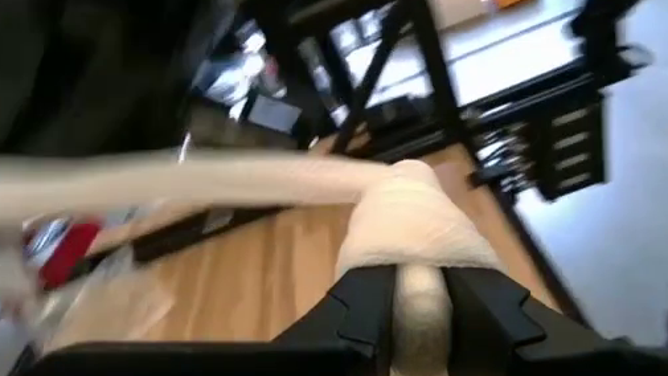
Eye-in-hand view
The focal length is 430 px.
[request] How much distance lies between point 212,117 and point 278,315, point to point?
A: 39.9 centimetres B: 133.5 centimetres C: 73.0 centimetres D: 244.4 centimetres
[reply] A
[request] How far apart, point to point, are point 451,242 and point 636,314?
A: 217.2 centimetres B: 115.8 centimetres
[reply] B
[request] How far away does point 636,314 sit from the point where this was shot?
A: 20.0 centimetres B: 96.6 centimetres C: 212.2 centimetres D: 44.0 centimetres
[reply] B
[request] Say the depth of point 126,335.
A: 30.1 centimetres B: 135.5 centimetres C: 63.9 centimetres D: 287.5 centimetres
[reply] C
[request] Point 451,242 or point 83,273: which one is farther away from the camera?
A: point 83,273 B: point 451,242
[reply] A
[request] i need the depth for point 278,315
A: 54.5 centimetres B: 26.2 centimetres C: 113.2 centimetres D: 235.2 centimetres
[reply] A
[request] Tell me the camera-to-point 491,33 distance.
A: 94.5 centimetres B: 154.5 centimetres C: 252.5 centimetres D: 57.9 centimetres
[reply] C
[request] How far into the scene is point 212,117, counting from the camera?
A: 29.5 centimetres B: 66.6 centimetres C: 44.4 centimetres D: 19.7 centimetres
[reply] D
